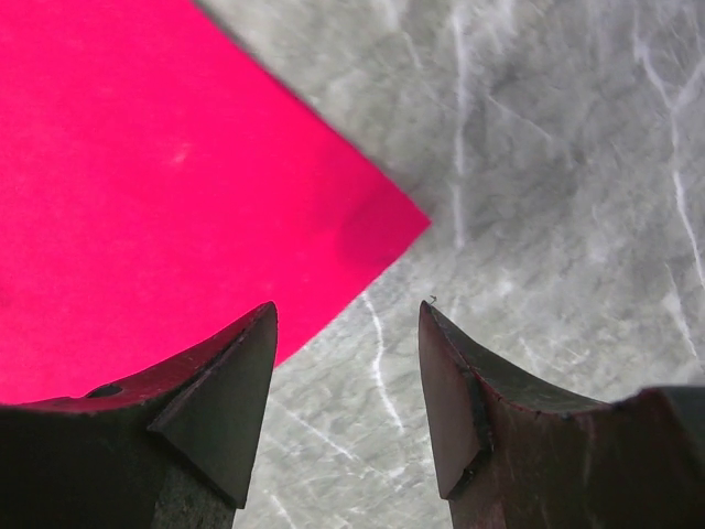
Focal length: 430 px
### Can you tell how far pixel (33, 369) is from the camera?
A. 905 mm B. 1816 mm C. 225 mm D. 451 mm
C

### i need the depth for pixel (223, 386)
A. 93 mm B. 56 mm
A

### Along the viewing direction, how far away is pixel (576, 195)?
A. 228 mm B. 158 mm
B

